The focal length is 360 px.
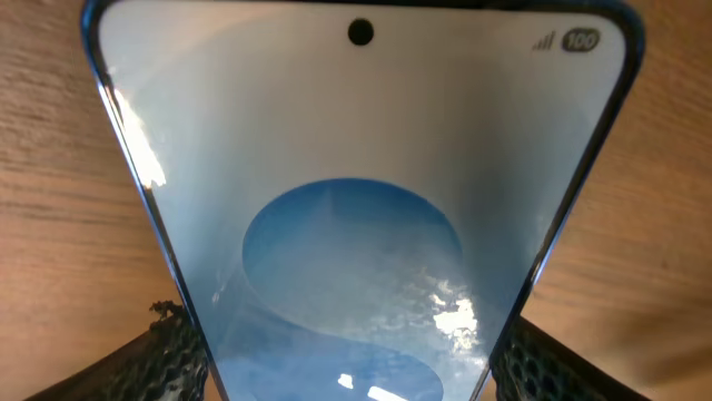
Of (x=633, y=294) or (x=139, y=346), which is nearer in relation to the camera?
(x=139, y=346)

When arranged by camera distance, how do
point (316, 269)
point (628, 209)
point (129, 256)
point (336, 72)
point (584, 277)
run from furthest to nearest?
1. point (584, 277)
2. point (628, 209)
3. point (129, 256)
4. point (316, 269)
5. point (336, 72)

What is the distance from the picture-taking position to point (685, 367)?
29.0cm

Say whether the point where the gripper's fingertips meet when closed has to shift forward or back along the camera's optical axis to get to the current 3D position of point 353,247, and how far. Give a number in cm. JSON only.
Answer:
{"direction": "back", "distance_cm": 2.0}

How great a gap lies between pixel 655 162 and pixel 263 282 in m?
0.139

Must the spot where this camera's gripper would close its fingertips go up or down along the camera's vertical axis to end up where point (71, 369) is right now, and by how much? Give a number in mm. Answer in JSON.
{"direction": "down", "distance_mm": 43}

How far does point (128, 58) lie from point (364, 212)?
1.84 inches

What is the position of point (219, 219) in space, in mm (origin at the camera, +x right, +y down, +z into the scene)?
(-27, 4, 72)

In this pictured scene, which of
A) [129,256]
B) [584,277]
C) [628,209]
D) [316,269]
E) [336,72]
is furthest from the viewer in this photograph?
[584,277]

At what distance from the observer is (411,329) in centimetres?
8.5

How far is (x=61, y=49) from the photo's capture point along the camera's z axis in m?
0.078

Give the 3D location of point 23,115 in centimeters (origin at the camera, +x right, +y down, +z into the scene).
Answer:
(-8.0, -2.1, 8.6)

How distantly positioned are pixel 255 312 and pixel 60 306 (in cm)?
10.2

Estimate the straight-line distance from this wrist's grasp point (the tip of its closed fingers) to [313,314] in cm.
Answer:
1.6

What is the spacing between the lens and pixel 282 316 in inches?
3.32

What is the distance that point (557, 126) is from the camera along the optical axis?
60mm

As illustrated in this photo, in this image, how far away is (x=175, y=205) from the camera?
70 millimetres

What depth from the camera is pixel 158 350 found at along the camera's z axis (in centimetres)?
7.7

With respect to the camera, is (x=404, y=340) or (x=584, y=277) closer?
(x=404, y=340)

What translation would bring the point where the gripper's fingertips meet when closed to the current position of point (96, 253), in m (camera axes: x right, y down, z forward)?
(-0.085, -0.017, 0.023)

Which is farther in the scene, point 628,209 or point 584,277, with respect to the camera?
point 584,277

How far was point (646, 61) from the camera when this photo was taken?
99 mm

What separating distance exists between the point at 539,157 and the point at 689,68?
0.080 m

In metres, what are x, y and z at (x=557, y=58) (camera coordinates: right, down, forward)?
(0.031, -0.022, 0.054)

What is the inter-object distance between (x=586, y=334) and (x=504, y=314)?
0.184 meters

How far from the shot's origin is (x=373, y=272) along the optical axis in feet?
0.256
